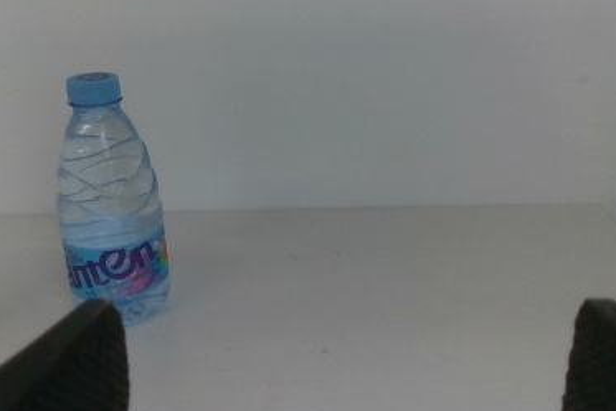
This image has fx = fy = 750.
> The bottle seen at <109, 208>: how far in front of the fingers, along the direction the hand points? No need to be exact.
0.32 m.
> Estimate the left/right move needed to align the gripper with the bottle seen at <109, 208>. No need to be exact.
Left by 0.13 m.
